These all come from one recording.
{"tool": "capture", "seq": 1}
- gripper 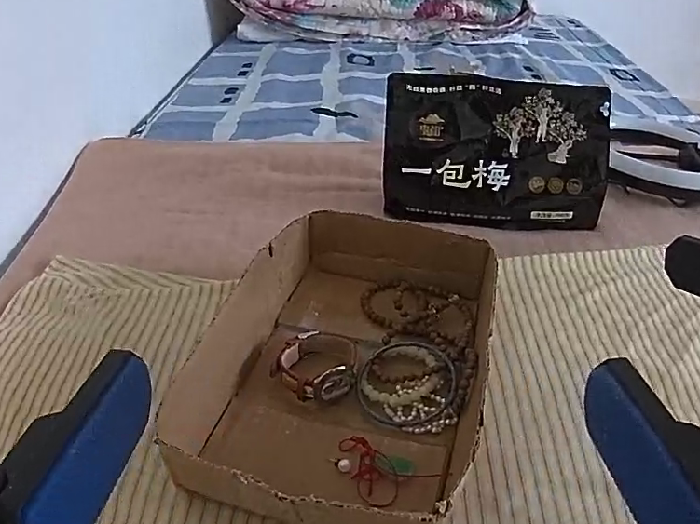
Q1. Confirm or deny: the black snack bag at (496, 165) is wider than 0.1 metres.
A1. Yes

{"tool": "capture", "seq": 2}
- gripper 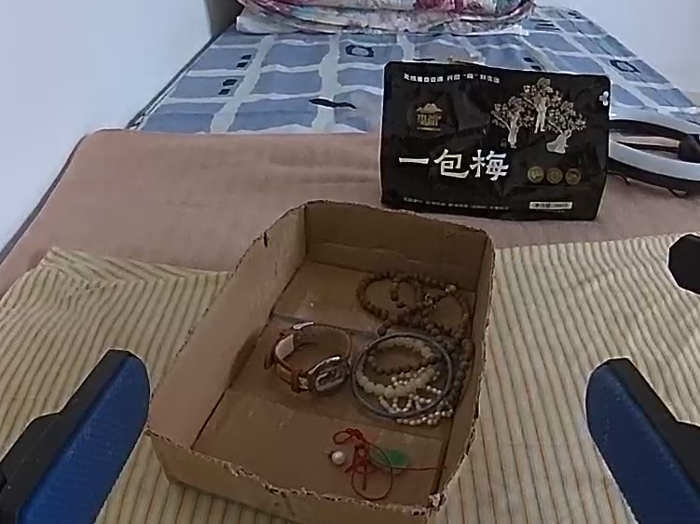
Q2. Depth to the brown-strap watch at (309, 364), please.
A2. Roughly 0.400 metres

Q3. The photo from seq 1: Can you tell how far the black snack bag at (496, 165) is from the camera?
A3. Roughly 0.576 metres

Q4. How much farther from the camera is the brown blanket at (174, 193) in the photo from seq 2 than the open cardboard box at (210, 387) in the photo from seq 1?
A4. 0.259 metres

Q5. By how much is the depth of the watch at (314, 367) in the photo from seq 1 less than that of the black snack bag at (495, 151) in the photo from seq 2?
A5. 0.161 metres

